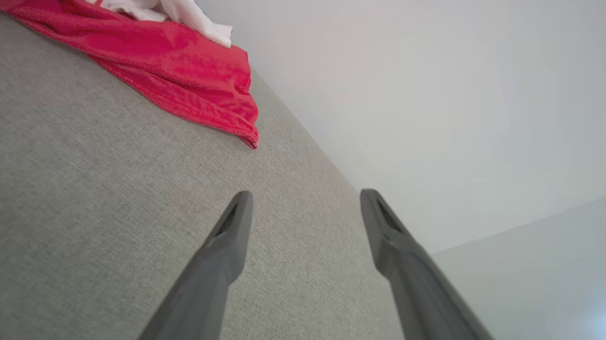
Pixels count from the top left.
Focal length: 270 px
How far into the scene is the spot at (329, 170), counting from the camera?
About 403 millimetres.
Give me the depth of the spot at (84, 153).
About 169 millimetres.
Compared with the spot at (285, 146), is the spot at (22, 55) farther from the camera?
No.
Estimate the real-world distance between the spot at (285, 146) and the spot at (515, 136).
About 522 millimetres.
